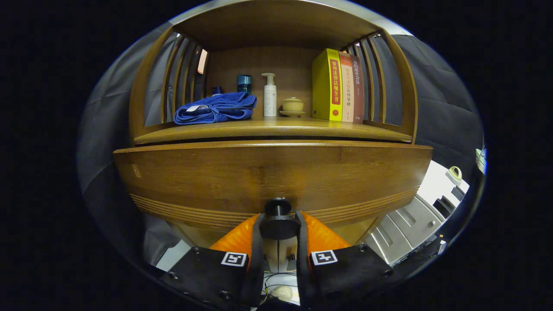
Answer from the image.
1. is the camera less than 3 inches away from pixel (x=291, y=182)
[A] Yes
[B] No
B
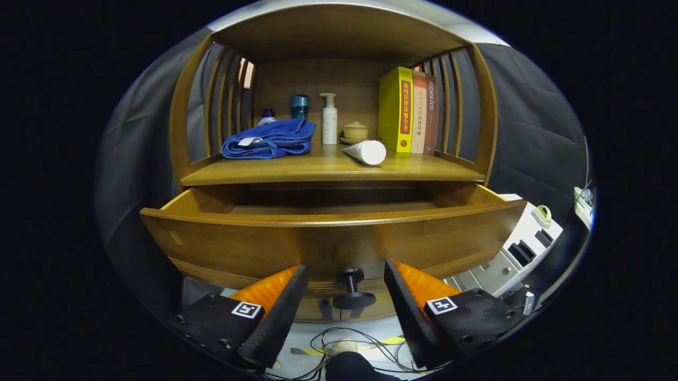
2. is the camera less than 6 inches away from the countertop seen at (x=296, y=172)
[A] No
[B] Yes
A
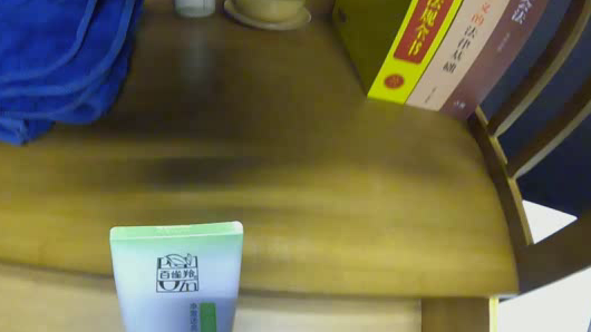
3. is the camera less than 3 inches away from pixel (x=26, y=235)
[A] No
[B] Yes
A
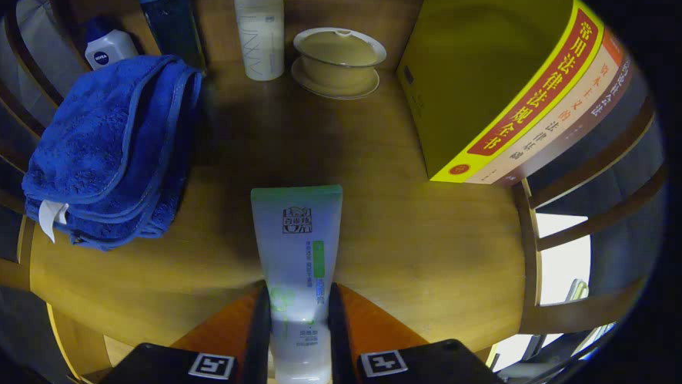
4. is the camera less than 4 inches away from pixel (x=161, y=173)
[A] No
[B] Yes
A
